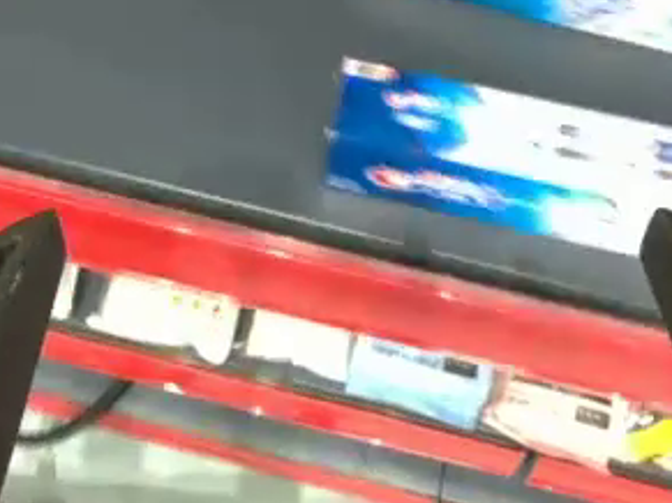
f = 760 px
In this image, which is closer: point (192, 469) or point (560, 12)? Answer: Should be point (560, 12).
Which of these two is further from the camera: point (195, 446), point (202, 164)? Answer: The more distant is point (195, 446).
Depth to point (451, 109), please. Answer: Estimated at 29.1 cm.
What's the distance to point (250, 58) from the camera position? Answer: The depth is 32.9 cm.
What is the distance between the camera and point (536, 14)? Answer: Approximately 34.1 cm.
